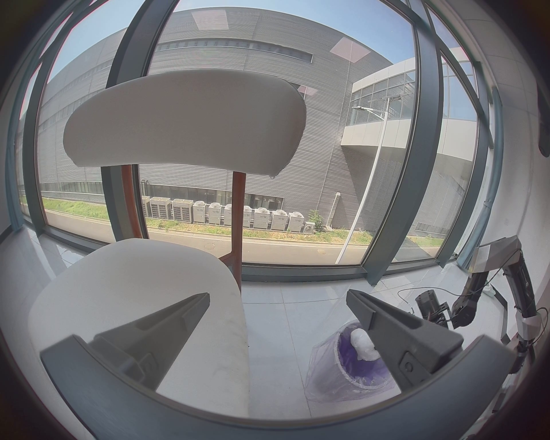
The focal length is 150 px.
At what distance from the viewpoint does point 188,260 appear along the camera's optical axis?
0.265 meters

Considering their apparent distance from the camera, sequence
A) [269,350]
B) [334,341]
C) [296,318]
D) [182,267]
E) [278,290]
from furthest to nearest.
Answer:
[278,290], [296,318], [269,350], [334,341], [182,267]

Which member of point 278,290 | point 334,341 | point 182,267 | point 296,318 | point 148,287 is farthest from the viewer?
point 278,290

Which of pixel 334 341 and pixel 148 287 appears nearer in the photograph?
pixel 148 287

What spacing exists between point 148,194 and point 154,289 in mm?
604

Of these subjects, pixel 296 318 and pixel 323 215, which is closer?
pixel 296 318

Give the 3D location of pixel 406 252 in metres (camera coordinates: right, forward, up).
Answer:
(1.154, 1.033, -0.286)

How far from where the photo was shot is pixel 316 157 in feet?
2.046

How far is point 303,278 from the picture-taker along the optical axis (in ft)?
2.659

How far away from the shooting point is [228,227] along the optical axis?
715 millimetres

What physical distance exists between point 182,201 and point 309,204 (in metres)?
0.608

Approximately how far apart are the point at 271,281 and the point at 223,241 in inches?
13.27

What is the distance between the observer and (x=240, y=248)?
0.364 m

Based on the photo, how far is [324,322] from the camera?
1.956ft

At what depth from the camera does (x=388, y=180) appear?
0.713m

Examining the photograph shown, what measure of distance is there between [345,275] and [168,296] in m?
0.950

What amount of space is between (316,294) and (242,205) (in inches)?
27.00

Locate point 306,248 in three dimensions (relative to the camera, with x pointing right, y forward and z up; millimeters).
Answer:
(184, 837, -161)

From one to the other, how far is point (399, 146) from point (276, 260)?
0.976 m

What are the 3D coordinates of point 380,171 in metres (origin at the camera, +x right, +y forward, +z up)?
(0.578, 0.687, 0.269)

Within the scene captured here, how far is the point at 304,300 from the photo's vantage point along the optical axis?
706 mm

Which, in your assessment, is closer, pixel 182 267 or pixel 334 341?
pixel 182 267

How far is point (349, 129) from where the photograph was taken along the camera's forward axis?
0.578m
